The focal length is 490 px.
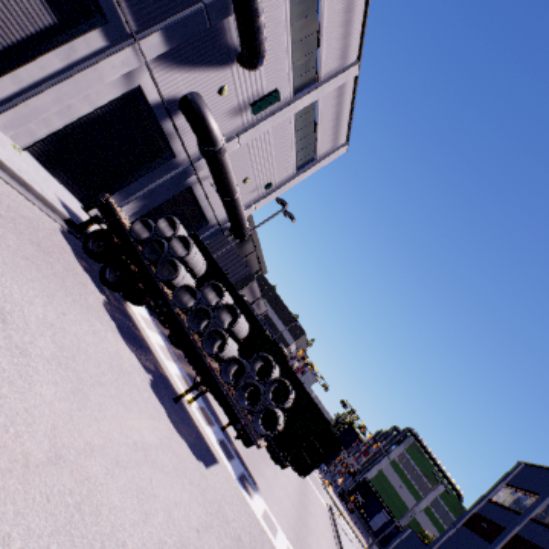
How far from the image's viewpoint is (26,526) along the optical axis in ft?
18.6

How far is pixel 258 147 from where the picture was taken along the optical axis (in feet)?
82.9

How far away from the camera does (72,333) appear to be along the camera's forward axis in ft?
35.4

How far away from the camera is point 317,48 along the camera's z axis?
21024mm

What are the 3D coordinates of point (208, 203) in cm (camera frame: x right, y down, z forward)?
(-363, -411, 2723)

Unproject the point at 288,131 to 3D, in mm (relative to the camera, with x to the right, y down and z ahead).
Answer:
(835, -7868, 25790)

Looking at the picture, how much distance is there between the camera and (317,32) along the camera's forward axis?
20.1 meters

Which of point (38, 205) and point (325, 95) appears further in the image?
point (325, 95)

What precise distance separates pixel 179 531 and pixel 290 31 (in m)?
17.4

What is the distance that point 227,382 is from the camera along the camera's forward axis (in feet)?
50.5

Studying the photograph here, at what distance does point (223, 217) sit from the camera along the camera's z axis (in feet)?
98.0

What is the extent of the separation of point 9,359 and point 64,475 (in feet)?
6.04

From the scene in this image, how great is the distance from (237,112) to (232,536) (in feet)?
53.2

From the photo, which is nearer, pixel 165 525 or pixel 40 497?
pixel 40 497

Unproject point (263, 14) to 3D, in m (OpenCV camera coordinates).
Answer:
(-0.38, -8.97, 15.84)

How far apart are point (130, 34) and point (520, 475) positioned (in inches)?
1622

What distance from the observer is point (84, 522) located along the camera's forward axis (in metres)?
6.78

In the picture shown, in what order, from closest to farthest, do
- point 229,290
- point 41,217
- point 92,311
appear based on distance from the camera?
1. point 92,311
2. point 41,217
3. point 229,290

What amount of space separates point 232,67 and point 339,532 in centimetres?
3430

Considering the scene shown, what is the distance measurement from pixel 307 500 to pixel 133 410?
87.8 ft

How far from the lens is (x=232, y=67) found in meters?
18.8

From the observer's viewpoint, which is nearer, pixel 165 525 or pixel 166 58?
pixel 165 525

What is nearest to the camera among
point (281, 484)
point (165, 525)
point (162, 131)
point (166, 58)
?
point (165, 525)
